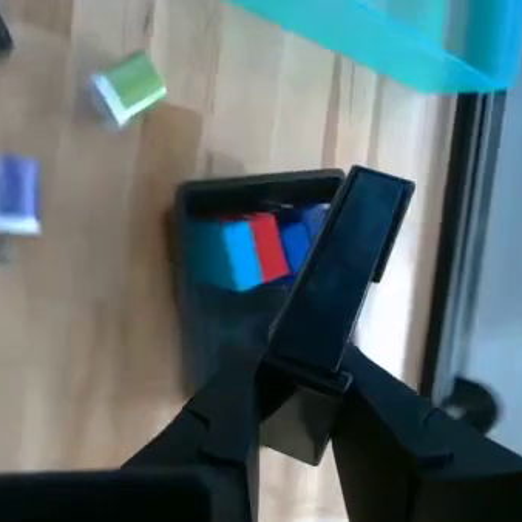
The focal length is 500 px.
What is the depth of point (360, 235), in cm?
10.2
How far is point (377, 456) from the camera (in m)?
0.071
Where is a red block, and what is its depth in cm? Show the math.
Location: (272, 261)
Edge pixels: (261, 213), (277, 279)
Span in pixels = √((277 - 261)² + (279 - 213)²) = 68 px
Physical span ≈ 3.7 cm
Depth = focal length × physical span / span in pixels = 500 × 3.7 / 68 = 27.2 cm
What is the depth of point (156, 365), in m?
0.310
